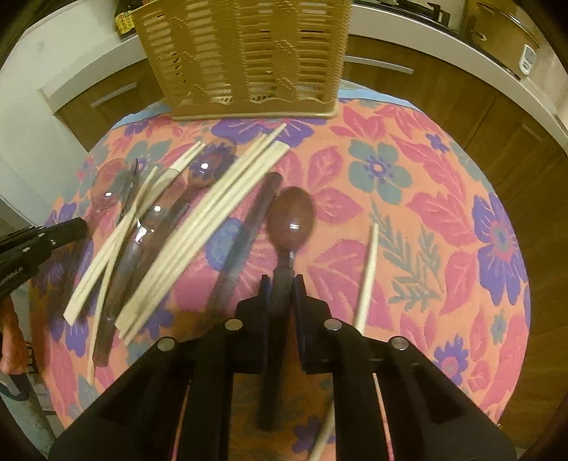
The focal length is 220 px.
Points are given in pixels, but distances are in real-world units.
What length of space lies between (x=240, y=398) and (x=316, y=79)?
0.247m

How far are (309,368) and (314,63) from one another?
0.667ft

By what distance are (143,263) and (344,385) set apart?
0.489 ft

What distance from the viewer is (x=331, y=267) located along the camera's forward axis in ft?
0.439

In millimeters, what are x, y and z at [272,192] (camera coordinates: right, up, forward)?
(-8, 28, 156)

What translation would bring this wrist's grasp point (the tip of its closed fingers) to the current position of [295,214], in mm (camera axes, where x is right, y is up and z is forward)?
(7, 47, 10)

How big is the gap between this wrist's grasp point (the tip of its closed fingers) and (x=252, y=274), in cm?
2.3

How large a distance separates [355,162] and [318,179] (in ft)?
0.124

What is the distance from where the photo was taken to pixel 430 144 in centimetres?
17.8

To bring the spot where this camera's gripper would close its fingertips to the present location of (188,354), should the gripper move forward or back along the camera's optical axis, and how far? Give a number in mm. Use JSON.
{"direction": "back", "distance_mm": 64}

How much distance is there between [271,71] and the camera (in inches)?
5.88

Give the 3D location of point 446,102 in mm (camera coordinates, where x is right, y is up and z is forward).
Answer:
(319, 251, 277)

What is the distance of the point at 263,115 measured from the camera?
0.191 m

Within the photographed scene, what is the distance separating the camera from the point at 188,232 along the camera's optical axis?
143 millimetres

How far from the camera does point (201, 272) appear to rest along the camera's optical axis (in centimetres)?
13.5

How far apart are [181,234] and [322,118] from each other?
16.5 cm

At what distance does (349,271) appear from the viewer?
5.20 inches

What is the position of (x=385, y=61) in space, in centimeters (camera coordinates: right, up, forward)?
(16.0, 26.6, 23.5)

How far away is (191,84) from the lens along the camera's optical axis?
0.529 ft

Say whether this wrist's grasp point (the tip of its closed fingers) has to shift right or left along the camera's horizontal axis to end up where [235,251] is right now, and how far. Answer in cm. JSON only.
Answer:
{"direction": "left", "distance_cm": 3.2}

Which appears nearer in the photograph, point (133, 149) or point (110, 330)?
point (110, 330)

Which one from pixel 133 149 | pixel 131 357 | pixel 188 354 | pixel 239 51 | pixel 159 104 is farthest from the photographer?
pixel 159 104

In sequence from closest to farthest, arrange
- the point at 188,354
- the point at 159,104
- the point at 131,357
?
1. the point at 188,354
2. the point at 131,357
3. the point at 159,104

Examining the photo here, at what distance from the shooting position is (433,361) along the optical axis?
0.335 feet

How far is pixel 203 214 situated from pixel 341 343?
0.121m

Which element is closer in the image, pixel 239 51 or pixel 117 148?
pixel 239 51

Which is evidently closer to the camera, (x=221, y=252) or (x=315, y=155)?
(x=221, y=252)
